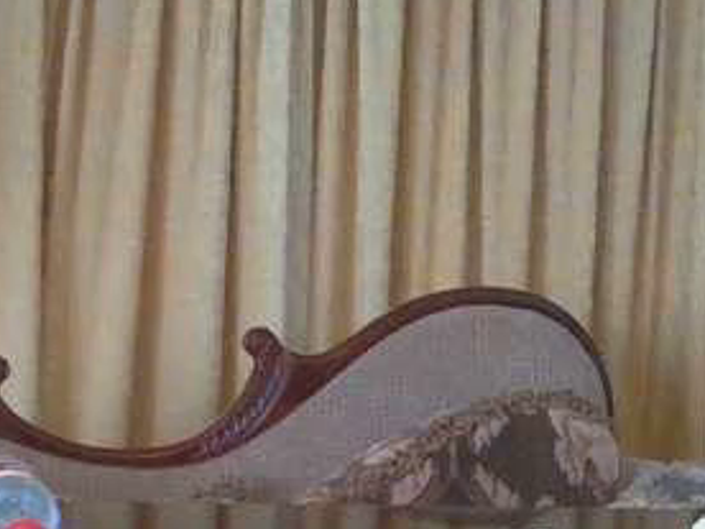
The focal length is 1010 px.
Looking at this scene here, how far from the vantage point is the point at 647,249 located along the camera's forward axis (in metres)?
3.05

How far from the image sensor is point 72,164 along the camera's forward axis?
255.8 centimetres

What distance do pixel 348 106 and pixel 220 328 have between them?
2.260 feet

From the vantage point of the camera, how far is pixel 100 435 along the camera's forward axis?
250.3cm

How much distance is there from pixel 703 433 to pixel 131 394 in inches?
62.68

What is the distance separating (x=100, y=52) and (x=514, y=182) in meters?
1.17

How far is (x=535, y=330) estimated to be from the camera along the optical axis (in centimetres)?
227.3

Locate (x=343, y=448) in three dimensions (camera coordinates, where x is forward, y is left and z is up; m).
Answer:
(2.064, 0.019, -0.379)

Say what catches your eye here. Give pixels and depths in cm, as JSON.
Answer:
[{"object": "bottle", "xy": [11, 514], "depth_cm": 60.4}]

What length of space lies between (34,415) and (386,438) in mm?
942

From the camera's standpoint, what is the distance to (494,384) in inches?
85.69

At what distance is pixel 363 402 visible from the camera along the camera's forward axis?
83.96 inches

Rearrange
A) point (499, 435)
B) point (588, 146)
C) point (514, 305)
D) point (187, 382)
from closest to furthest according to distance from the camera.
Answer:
point (499, 435)
point (514, 305)
point (187, 382)
point (588, 146)

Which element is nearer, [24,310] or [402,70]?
[24,310]

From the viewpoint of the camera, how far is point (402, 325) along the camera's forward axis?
2.20 m

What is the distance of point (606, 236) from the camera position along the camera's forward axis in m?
2.99

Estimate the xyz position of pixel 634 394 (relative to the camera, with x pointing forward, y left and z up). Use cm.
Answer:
(301.7, -79.7, -38.3)

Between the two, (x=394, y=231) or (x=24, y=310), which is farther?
(x=394, y=231)
